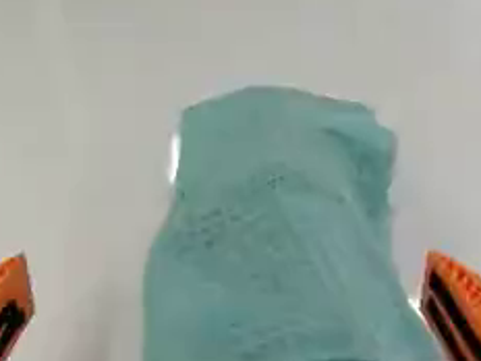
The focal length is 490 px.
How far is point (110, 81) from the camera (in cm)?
39.9
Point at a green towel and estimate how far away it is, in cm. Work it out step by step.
Location: (274, 285)
Endpoints: (144, 295), (405, 295)
Apparent span = 405 − 144 = 261 px
Real span ≈ 12.0 cm
Distance from the camera = focal length × real span ÷ apparent span = 490 × 12.0 ÷ 261 = 22.5 cm
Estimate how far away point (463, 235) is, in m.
0.291
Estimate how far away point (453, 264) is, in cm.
16.1
